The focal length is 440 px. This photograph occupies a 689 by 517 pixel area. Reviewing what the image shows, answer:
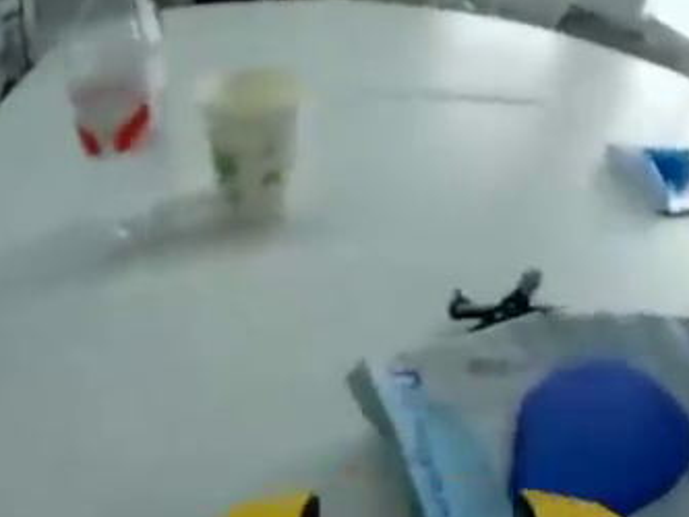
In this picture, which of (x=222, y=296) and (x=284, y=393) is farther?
(x=222, y=296)

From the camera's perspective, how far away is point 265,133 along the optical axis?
0.746ft

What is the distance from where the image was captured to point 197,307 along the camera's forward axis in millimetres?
219

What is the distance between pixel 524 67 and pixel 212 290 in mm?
649

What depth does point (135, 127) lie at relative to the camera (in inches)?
7.98

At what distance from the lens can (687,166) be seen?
38.1cm

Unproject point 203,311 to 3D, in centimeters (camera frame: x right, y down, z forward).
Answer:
(-7.3, 2.5, 21.8)

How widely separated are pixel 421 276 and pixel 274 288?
3.27 inches

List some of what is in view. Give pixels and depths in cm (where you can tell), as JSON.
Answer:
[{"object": "blue-and-clear bag", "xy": [572, 458]}, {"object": "white table", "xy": [44, 385], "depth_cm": 17.5}]

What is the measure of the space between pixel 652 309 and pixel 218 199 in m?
0.306

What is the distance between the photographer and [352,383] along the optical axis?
193 millimetres

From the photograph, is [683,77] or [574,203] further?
[683,77]

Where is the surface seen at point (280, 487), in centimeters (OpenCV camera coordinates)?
(-2.8, 8.8, 15.5)

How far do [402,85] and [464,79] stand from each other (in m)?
0.111

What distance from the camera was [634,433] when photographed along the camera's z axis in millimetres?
147

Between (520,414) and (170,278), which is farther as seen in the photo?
(170,278)

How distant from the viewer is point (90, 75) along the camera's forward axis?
0.585 feet

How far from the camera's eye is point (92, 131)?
0.642 ft
